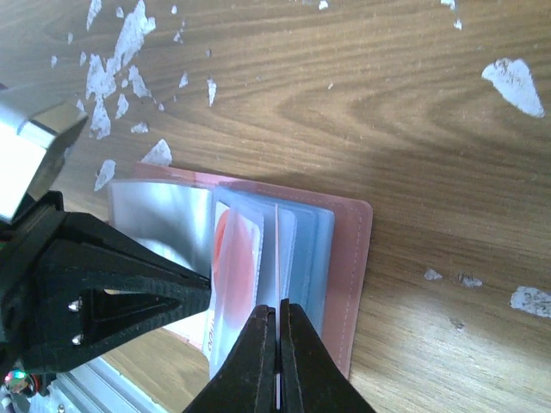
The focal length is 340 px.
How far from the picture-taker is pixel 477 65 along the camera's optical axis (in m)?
0.111

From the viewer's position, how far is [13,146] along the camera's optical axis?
114mm

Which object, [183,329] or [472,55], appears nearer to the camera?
[472,55]

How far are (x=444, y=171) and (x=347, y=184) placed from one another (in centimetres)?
3.7

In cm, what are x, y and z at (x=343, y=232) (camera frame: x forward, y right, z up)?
(14.2, 2.8, -1.0)

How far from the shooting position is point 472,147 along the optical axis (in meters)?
0.113

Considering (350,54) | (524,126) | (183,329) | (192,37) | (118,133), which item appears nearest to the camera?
(524,126)

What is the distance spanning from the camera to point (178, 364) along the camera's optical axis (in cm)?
21.6

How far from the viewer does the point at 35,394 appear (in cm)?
34.6

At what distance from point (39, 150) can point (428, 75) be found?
0.459ft

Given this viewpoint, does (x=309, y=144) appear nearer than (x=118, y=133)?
Yes

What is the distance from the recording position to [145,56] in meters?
0.213

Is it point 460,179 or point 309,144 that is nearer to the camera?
point 460,179

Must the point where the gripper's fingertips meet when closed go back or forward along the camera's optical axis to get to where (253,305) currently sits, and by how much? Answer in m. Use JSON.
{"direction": "forward", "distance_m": 0.035}

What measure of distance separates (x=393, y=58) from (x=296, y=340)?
4.28 inches

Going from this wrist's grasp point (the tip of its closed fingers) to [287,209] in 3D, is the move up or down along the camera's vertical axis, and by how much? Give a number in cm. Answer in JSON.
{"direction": "up", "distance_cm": 3.2}

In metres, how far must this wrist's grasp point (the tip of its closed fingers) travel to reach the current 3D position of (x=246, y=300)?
0.041

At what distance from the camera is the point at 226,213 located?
15.7 cm

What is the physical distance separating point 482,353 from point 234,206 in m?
0.110

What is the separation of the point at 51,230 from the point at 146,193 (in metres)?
0.060

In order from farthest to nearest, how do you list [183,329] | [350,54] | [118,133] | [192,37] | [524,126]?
[118,133], [183,329], [192,37], [350,54], [524,126]

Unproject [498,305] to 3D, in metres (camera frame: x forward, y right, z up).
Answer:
(0.113, 0.075, -0.033)

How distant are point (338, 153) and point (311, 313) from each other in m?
0.069

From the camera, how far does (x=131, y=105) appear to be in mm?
225

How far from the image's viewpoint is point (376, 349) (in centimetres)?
13.8

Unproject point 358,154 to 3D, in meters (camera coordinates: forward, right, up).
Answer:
(0.137, 0.033, 0.022)

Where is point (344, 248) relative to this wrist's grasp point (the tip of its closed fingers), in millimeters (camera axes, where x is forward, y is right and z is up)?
(47, 28, 16)
